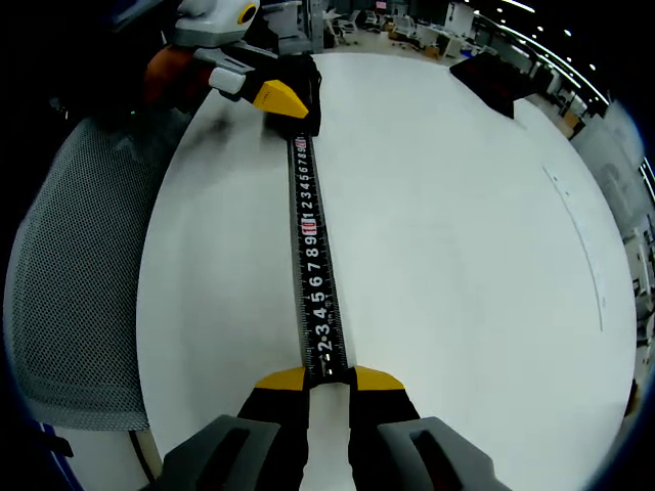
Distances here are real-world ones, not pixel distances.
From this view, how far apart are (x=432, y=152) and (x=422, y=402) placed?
222 millimetres

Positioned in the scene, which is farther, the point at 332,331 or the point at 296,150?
the point at 296,150

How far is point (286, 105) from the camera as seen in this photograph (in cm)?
15.3

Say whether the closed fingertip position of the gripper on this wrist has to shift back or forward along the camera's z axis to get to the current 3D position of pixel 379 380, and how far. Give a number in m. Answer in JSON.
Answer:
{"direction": "back", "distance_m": 0.038}

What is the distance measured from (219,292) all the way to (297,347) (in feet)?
0.229

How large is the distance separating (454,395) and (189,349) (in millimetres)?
197

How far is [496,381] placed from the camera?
0.111m

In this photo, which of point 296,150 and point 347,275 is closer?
point 347,275

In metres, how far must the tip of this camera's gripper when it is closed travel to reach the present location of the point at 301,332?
0.027

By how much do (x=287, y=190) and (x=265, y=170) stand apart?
35 millimetres

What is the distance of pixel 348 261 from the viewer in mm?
149

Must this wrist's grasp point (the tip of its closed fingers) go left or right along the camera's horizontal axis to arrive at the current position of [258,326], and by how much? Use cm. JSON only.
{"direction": "left", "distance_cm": 5.2}

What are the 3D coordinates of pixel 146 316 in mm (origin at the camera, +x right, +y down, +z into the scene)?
(-162, 51, 137)

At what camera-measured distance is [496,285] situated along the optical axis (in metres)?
0.137

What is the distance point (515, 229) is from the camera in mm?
154

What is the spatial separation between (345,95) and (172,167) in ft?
0.783

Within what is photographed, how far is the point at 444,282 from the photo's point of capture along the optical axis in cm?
14.1

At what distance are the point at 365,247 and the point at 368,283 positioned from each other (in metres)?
0.027

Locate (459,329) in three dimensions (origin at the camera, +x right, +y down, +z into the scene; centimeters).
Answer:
(9.2, 5.0, 12.9)

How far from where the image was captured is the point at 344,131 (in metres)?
0.197

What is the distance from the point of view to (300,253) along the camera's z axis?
0.131 m

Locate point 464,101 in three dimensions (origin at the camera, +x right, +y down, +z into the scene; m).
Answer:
(0.221, -0.259, 0.233)

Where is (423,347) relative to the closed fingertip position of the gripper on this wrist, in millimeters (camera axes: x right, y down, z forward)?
(58, -3, 1)

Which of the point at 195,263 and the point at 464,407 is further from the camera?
the point at 195,263

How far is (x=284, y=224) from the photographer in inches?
6.34
